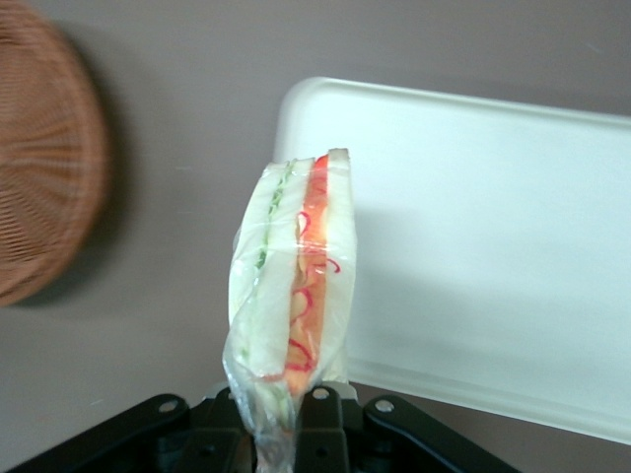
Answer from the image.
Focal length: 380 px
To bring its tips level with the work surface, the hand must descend 0.196 m.
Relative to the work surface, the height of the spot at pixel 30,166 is 0.016 m.
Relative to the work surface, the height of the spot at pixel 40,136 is 0.016 m.
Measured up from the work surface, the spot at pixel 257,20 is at 0.000 m.
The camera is 0.349 m above the work surface.
